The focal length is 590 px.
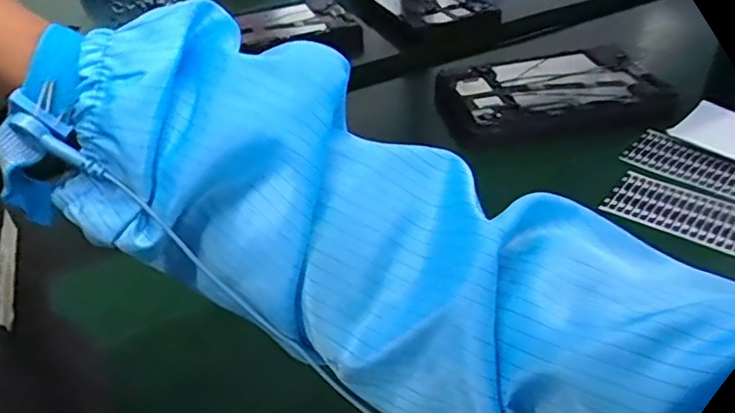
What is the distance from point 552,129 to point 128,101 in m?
0.530

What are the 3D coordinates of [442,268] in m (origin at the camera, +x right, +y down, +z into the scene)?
(0.026, 0.022, 0.208)

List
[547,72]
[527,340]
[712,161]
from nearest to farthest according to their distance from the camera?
[527,340] → [712,161] → [547,72]

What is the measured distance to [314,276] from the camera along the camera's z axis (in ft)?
0.709

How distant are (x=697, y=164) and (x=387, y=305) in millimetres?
514

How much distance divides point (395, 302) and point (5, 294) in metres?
0.203

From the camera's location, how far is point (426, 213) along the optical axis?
230 millimetres

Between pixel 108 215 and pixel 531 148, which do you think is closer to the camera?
pixel 108 215

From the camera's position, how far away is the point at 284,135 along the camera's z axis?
205 mm

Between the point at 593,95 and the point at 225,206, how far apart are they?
0.598 metres

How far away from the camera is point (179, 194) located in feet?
0.695

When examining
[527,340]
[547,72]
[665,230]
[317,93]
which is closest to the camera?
[527,340]

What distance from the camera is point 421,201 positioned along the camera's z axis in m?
0.231

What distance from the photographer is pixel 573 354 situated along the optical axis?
182 mm

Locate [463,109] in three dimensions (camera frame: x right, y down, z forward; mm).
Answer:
(111, -113, 684)

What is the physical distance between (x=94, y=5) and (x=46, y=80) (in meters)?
1.122

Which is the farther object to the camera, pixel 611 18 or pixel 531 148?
pixel 611 18

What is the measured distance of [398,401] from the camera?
220 millimetres

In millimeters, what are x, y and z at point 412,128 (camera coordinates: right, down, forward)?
(70, -120, 902)

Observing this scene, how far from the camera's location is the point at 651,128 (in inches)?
25.55

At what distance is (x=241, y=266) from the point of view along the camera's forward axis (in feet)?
0.734

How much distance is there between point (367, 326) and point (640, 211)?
420 mm
